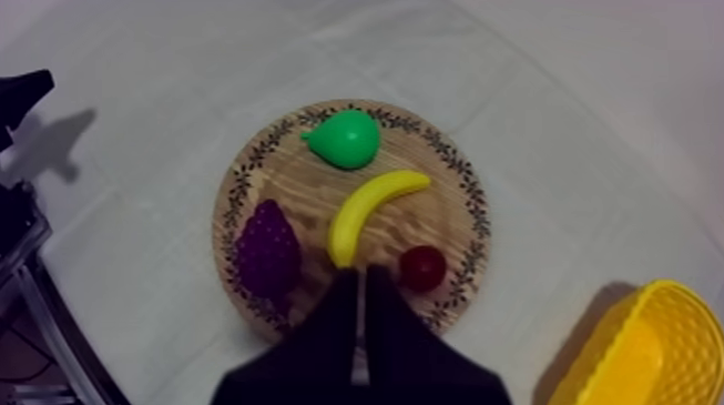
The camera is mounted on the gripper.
Judging by depth only, is the round wooden board seen at (295,193) nearer to the viewer than the small red fruit seen at (421,267)? no
what is distance of the banana seen at (353,218) to the camera
Answer in inches. 17.4 in
Quick one: depth of the surface at (401,251) (inches)? 18.3 in
is the surface at (666,80) further away than 10 in from cam yes
From the camera's point of view, which is nearer: the surface at (625,316) or the surface at (498,158)? the surface at (625,316)
Compared with the surface at (181,330), is the surface at (207,122) farther from the camera? yes
Compute the norm of the vector from the small red fruit seen at (421,267) to the round wooden board seen at (295,193). Answer in inches. 6.5 in
Depth reading at the surface at (665,83) (inches)? 17.4 in
